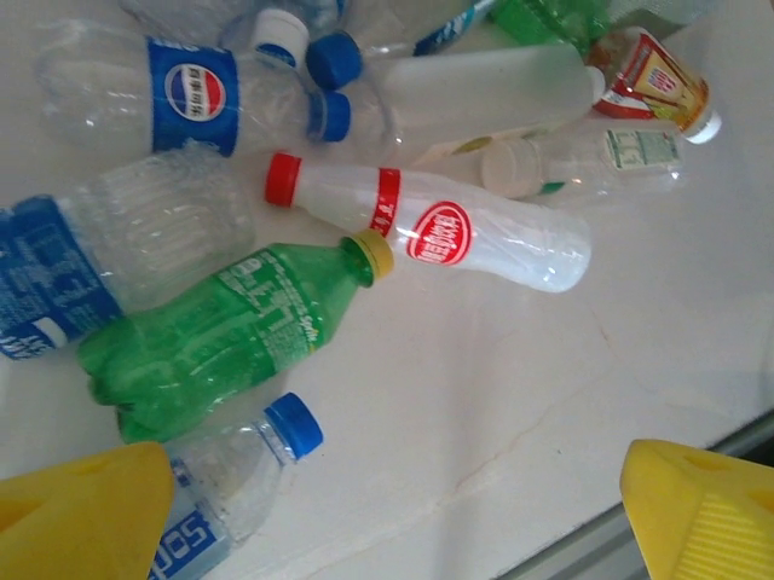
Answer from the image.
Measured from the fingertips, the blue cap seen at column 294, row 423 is 15 centimeters away.
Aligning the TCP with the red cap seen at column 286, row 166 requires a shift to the left.
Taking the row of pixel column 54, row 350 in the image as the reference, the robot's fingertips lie below it.
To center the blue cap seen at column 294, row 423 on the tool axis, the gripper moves 5 centimeters to the left and 9 centimeters down.
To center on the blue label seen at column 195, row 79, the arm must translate left.
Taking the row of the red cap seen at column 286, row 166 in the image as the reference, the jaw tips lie below it.
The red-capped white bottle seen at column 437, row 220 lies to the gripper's right.
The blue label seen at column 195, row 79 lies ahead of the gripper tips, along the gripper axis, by 18 centimeters.
